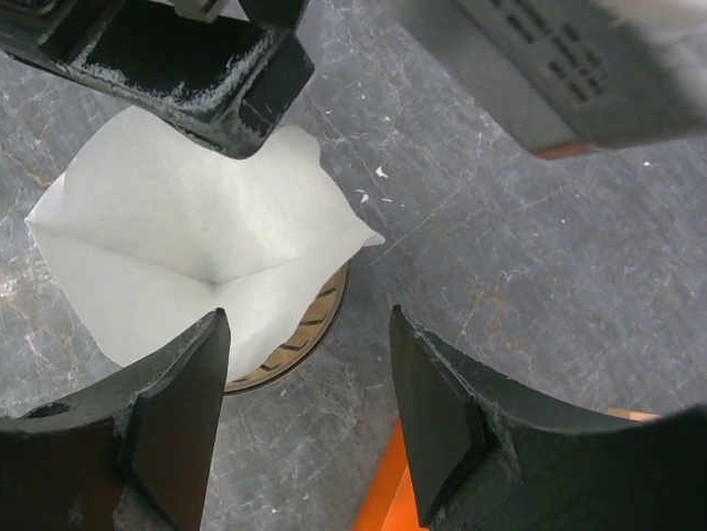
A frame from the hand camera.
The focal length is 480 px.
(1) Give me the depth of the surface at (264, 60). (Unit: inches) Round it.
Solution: 3
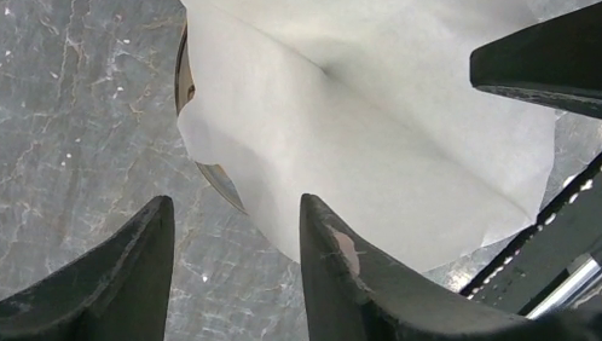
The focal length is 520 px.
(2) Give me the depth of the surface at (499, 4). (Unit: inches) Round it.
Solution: 6
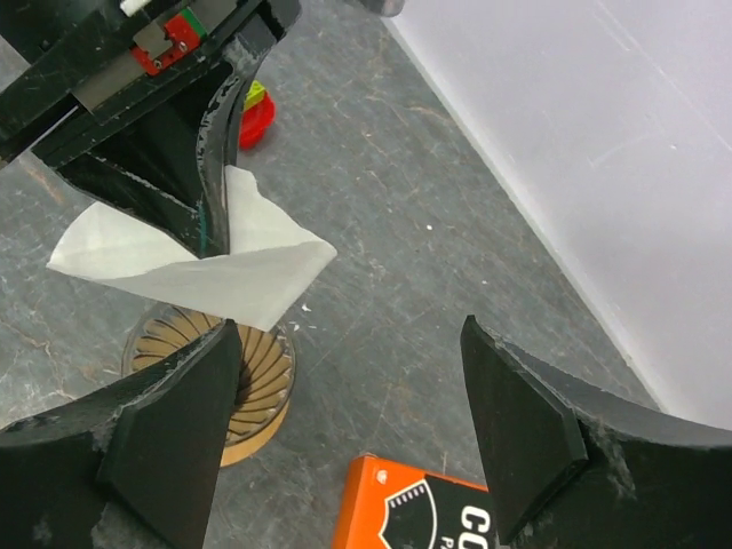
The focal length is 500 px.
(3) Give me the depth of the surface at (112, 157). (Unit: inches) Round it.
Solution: 7
